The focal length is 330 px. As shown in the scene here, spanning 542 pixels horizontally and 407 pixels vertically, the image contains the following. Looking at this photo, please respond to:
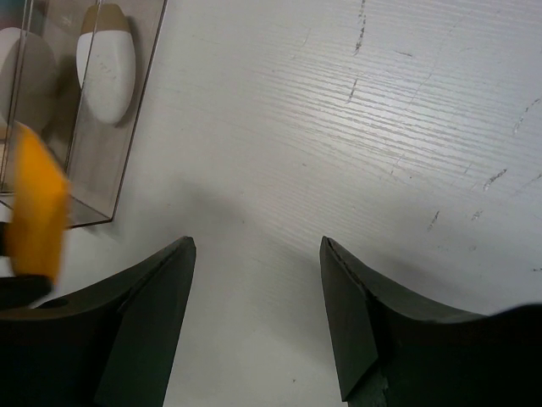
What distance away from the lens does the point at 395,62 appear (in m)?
0.22

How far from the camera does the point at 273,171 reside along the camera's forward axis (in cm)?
25.7

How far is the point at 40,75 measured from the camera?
0.29 meters

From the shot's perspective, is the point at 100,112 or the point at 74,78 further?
the point at 74,78

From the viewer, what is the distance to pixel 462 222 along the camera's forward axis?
20.9 centimetres

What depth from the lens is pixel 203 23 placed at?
27.0 cm

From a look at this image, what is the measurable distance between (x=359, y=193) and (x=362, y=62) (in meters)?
0.09

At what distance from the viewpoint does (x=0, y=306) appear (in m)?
0.16

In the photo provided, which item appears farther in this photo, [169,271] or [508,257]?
[508,257]

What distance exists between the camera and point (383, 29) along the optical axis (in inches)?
8.57

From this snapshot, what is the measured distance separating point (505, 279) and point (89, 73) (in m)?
0.36

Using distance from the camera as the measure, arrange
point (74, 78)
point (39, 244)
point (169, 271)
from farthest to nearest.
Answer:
1. point (74, 78)
2. point (39, 244)
3. point (169, 271)

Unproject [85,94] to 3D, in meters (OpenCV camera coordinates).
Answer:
(-0.172, -0.106, 0.304)

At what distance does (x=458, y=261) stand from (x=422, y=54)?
13.5cm

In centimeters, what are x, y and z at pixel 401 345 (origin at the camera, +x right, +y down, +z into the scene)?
(2.4, 2.5, 6.0)

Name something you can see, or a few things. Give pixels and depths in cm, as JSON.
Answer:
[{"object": "orange tube", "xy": [34, 212], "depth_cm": 16.3}]

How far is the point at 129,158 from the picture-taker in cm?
31.3

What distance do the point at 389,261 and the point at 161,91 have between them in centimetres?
23.6
